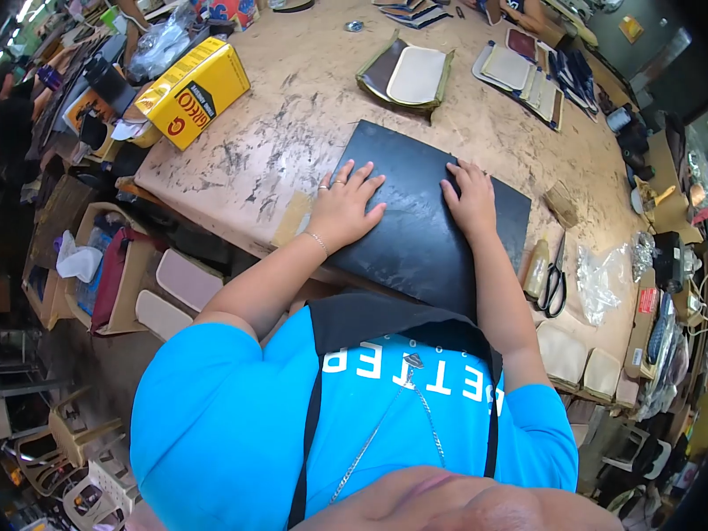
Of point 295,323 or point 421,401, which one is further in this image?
point 295,323

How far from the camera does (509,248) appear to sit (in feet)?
1.558

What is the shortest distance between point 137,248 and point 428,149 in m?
0.791

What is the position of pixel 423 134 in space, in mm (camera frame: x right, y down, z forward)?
(151, -275, 517)

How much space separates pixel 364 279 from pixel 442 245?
0.499 feet

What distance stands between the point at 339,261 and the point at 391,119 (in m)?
0.328

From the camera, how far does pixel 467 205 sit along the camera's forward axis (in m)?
0.438

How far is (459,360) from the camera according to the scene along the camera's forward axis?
0.267 metres

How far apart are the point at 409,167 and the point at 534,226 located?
1.026ft

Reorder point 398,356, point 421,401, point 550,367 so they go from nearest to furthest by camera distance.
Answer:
point 421,401 < point 398,356 < point 550,367

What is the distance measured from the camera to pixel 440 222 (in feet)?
1.574

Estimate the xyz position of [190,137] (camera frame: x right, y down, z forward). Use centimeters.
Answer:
(-36.1, -28.7, 47.7)

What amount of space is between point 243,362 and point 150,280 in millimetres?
651

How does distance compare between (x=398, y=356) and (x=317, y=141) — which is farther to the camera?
(x=317, y=141)

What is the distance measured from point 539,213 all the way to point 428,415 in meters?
0.527

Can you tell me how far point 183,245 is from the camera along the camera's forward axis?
3.636 feet

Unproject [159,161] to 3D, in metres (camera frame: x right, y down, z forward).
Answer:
(-0.456, -0.247, 0.488)

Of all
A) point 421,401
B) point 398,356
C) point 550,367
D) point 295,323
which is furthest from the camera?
point 550,367

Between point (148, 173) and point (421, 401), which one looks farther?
point (148, 173)

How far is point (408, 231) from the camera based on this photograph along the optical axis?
47.3 cm

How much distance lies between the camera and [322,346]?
10.13 inches

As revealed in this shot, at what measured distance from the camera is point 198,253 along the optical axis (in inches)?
44.17

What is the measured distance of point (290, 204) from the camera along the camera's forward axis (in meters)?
0.491
